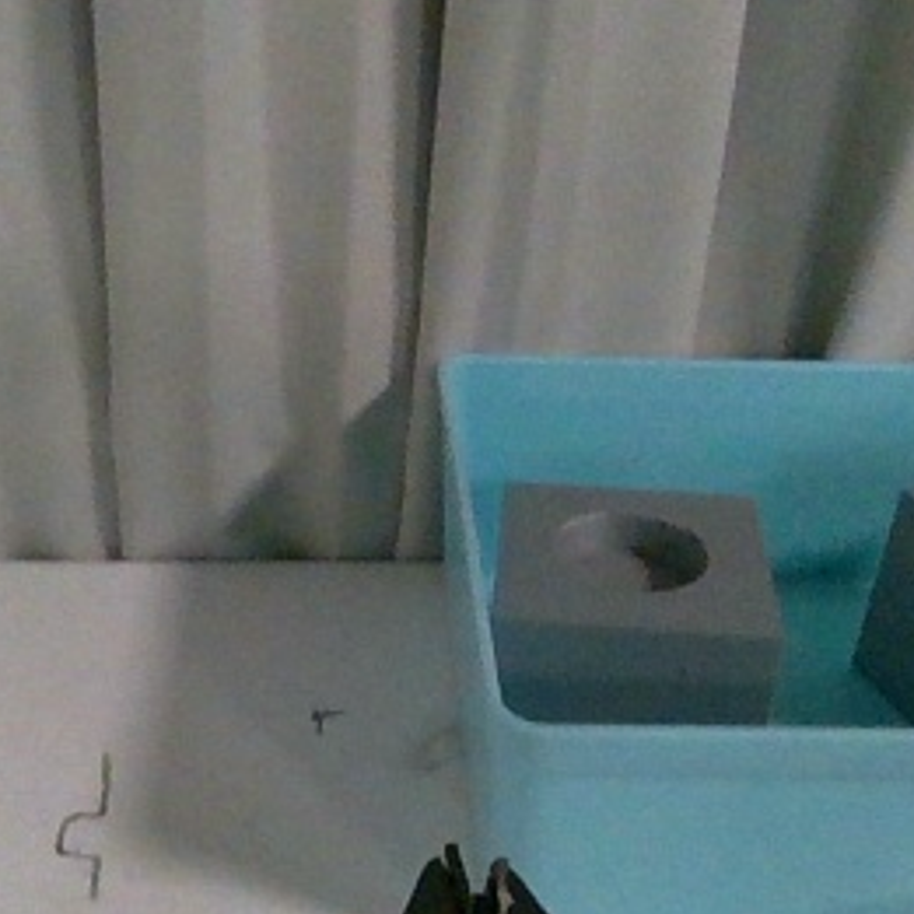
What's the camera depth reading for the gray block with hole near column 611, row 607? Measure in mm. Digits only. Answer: 427
